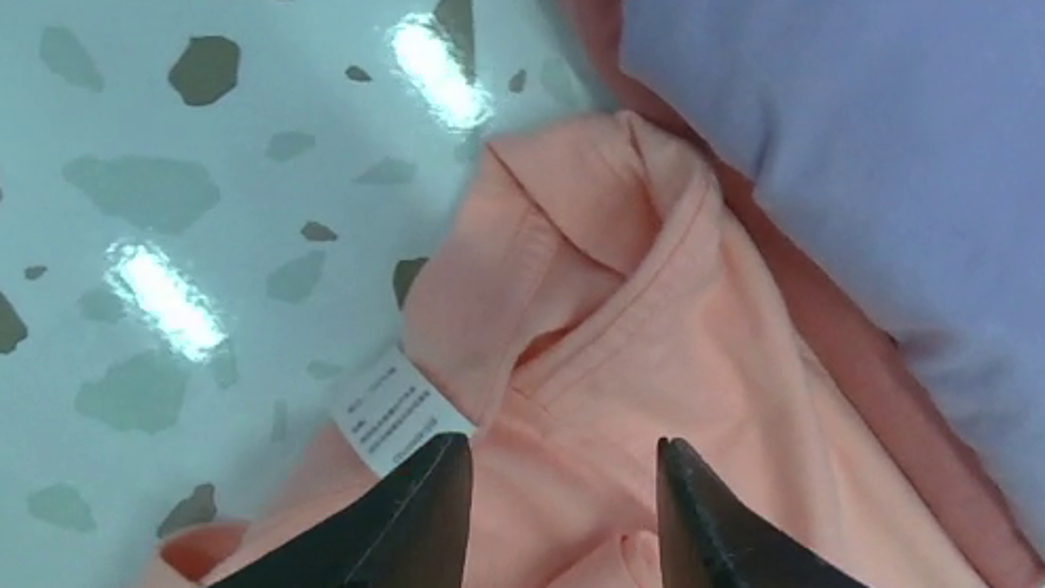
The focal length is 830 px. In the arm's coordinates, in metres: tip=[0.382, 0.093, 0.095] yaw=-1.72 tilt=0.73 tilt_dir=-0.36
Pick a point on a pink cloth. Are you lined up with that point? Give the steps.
Pink cloth: pixel (614, 333)
Spot straight below the gripper: (523, 380)
Gap right in the image ≈ 0.020 m
Gap up in the image ≈ 0.014 m
Image right, in the arm's axes = (cos(yaw), sin(yaw)) = (cos(-1.72), sin(-1.72)) = (-0.149, -0.989)
Image up, in the arm's axes = (-sin(yaw), cos(yaw)) = (0.989, -0.149)
Move = gap right · image right + gap up · image up = 0.020 · (-0.149, -0.989) + 0.014 · (0.989, -0.149) = (0.011, -0.022) m
Goal = tip + move = (0.382, 0.093) + (0.011, -0.022) = (0.393, 0.071) m
Distance to move = √(0.011² + (-0.022)²) = 0.025 m
Lined up (within 0.02 m)? 0.025 ≥ 0.02, so no
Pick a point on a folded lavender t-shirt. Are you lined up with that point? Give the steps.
Folded lavender t-shirt: pixel (974, 121)
Spot straight below the gripper: (523, 380)
Gap right in the image ≈ 0.099 m
Gap up in the image ≈ 0.064 m
Image right, in the arm's axes = (cos(yaw), sin(yaw)) = (cos(-1.72), sin(-1.72)) = (-0.149, -0.989)
Image up, in the arm's axes = (-sin(yaw), cos(yaw)) = (0.989, -0.149)
Move = gap right · image right + gap up · image up = 0.099 · (-0.149, -0.989) + 0.064 · (0.989, -0.149) = (0.049, -0.107) m
Goal = tip + move = (0.382, 0.093) + (0.049, -0.107) = (0.431, -0.014) m
Distance to move = √(0.049² + (-0.107)²) = 0.118 m
Lined up (within 0.02 m)? 0.118 ≥ 0.02, so no
